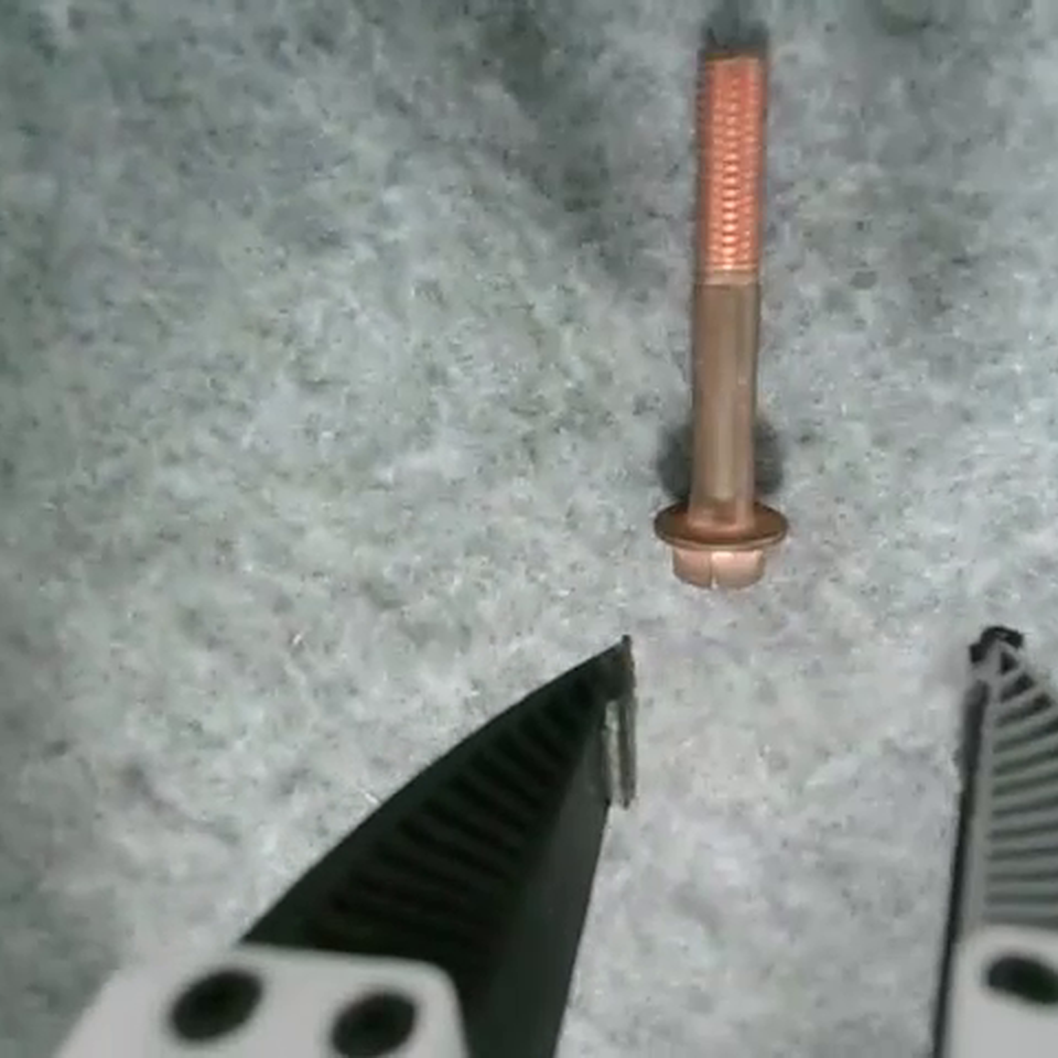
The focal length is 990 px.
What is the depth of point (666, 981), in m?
0.200
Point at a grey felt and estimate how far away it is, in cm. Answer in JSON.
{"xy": [228, 331], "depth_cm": 15.0}
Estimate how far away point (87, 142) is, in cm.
14.0
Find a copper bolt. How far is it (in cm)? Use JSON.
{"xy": [726, 331], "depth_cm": 14.5}
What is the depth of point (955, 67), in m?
0.130
